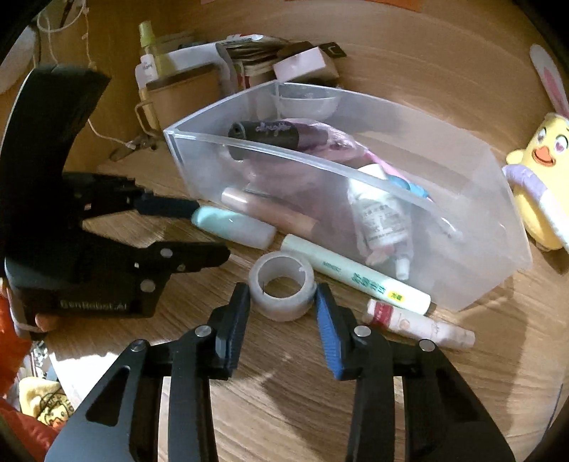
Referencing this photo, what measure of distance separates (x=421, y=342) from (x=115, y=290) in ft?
0.419

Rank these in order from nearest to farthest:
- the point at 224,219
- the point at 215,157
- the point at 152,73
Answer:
the point at 215,157 < the point at 224,219 < the point at 152,73

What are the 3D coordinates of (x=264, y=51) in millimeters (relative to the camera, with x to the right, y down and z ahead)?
(-23, -249, 219)

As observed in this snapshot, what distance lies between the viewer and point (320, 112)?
0.227 metres

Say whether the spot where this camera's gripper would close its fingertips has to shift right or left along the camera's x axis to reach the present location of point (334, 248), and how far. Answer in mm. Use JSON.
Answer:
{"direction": "right", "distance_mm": 36}

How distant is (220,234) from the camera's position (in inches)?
6.34

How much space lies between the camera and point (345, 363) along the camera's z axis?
0.064 metres

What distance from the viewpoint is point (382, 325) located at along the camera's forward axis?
0.109 metres

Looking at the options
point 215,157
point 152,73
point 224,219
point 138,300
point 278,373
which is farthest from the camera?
point 152,73

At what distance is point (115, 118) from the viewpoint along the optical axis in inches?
11.50

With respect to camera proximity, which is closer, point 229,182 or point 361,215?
point 361,215

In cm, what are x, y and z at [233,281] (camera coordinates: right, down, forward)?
(-3.2, 3.1, 14.7)

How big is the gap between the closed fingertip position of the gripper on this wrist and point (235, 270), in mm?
42

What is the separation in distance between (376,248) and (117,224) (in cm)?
24.8

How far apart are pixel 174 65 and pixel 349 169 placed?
0.317 metres

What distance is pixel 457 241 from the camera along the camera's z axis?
0.080 metres

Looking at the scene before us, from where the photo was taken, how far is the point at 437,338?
0.097 m

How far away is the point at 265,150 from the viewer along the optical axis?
4.33 inches

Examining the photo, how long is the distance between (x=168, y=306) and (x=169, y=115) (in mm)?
212

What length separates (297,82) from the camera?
9.83 inches

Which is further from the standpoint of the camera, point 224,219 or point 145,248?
point 224,219

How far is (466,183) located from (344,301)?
0.654 ft

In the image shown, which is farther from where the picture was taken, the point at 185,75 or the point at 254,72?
the point at 254,72

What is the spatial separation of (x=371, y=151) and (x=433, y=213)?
173mm

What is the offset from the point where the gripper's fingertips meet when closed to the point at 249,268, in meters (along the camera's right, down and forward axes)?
(-0.023, -0.013, 0.024)

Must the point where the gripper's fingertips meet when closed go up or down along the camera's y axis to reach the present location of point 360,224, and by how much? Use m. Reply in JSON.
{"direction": "up", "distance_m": 0.043}

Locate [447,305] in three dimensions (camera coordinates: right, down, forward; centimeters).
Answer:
(11.7, 5.0, 11.6)
